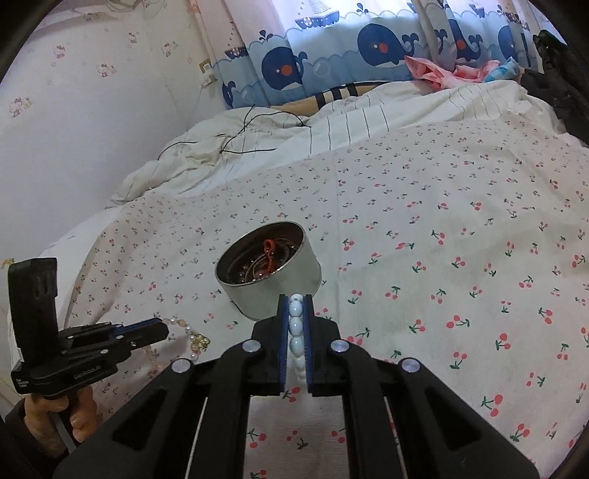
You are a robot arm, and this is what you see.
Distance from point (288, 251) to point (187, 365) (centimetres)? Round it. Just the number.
16

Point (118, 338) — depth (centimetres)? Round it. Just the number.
14

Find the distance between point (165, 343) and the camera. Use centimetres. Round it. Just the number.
21

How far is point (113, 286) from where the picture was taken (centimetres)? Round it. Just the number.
36

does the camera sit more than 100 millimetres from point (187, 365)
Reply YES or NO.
NO

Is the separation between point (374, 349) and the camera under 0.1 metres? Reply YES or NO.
NO

